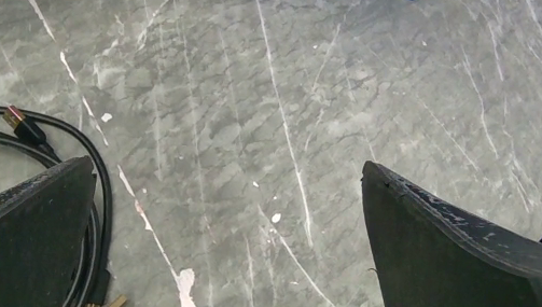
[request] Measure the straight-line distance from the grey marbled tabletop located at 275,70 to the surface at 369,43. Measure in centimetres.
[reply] ~11.5 centimeters
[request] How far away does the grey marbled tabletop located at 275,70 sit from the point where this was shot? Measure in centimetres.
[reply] ~40.1 centimeters
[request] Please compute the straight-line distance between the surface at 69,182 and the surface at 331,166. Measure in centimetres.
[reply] ~27.6 centimeters
